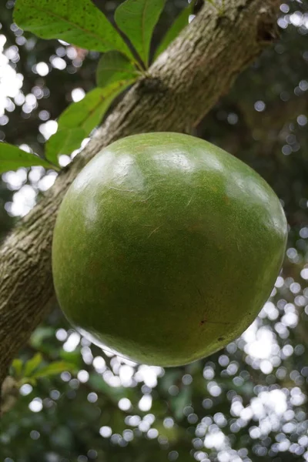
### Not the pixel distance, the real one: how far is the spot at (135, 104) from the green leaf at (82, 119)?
5.8 centimetres

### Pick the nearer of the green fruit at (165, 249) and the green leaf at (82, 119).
The green fruit

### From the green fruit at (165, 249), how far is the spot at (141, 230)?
2.3 centimetres

